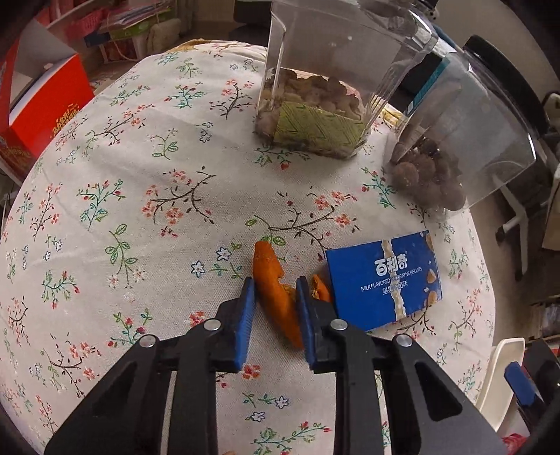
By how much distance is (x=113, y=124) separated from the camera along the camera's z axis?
0.491 feet

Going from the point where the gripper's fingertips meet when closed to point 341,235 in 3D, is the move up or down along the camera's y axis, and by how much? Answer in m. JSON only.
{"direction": "up", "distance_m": 0.032}

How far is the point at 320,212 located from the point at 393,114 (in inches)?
7.26

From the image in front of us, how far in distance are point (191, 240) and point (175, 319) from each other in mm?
50

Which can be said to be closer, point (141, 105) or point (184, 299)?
point (184, 299)

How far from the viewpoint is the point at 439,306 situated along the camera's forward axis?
5.53 inches

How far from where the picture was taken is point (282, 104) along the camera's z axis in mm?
129

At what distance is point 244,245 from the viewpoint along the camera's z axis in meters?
0.133

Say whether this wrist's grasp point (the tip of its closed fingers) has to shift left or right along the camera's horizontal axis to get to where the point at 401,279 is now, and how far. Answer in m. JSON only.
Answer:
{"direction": "right", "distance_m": 0.082}

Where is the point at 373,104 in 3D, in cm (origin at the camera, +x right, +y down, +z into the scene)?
(6.6, -8.6, 11.7)

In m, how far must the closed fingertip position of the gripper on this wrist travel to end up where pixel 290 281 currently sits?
0.010

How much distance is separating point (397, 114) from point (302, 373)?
288 millimetres

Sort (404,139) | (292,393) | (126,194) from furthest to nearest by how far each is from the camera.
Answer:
(404,139)
(126,194)
(292,393)

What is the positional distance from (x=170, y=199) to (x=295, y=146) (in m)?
0.102

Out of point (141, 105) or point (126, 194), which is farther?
point (141, 105)

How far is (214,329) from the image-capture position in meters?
0.075

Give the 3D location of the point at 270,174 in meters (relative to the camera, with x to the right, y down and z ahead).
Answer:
(-0.004, -0.041, 0.152)

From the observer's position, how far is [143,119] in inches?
6.06

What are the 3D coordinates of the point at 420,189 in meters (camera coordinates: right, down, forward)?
(0.130, -0.038, 0.159)

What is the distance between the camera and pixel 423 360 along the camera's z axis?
0.172 ft

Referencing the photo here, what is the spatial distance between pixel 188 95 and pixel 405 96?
1.325 ft

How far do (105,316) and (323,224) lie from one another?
0.162 m

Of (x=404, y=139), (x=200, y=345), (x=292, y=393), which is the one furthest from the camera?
(x=404, y=139)

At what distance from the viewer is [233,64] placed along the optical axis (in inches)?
7.26

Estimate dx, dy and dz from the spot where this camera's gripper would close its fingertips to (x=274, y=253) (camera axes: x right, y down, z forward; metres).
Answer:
(-0.001, -0.022, 0.001)

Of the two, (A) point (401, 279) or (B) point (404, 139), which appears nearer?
(A) point (401, 279)

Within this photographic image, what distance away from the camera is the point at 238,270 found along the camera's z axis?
128mm
